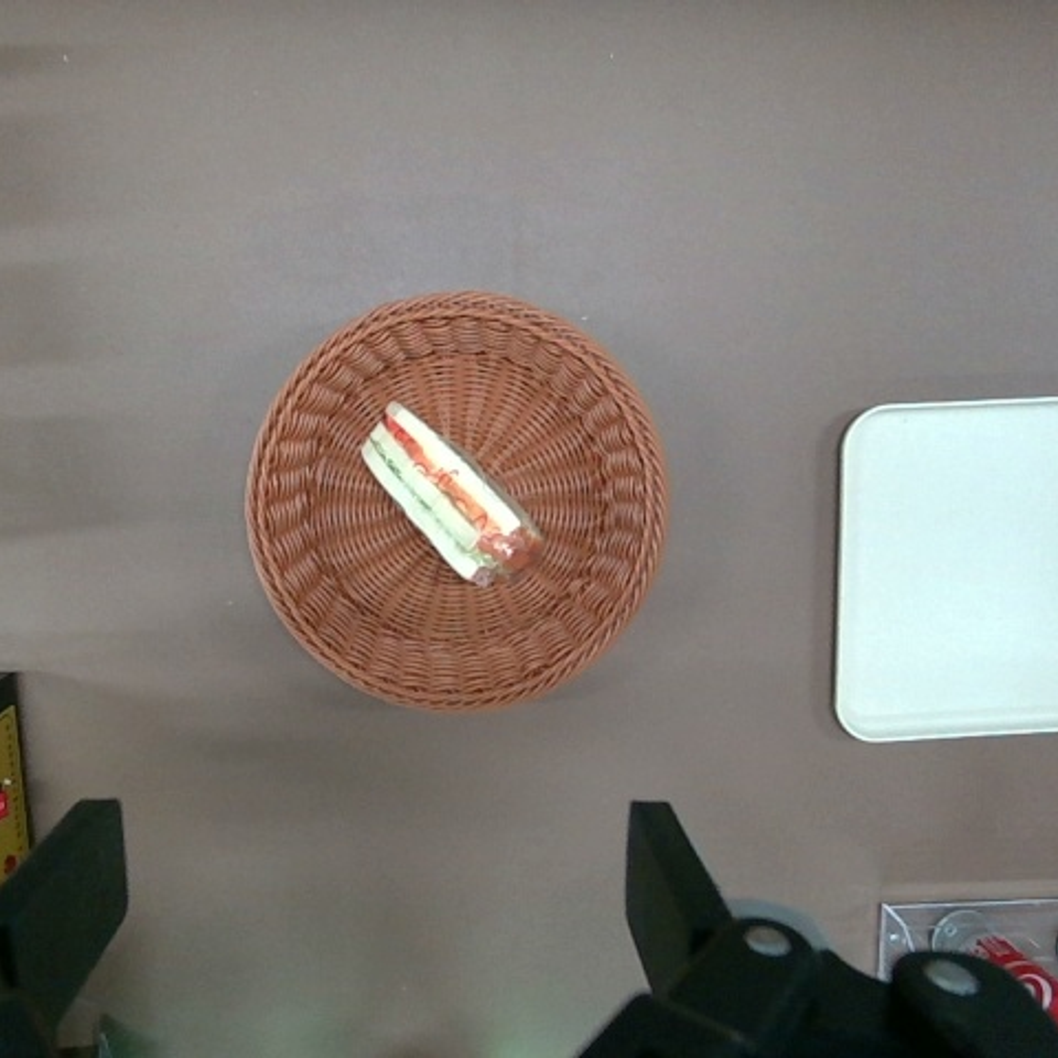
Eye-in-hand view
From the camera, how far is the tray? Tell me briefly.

It's roughly 0.633m from the lens.

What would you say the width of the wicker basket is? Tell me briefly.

I'd say 0.276m.

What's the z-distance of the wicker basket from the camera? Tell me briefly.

About 0.593m from the camera.

